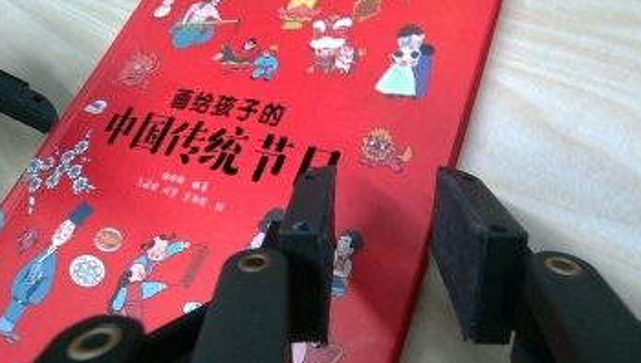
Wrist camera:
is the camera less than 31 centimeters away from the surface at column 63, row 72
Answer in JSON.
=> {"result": true}
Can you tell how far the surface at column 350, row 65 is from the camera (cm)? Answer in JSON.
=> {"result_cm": 14.2}
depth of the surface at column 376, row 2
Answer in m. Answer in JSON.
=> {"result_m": 0.152}
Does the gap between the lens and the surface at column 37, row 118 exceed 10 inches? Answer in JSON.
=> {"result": false}
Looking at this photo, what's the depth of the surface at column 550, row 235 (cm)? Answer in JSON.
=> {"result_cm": 10.8}
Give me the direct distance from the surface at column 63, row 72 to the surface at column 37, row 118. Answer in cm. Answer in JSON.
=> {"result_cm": 5.2}
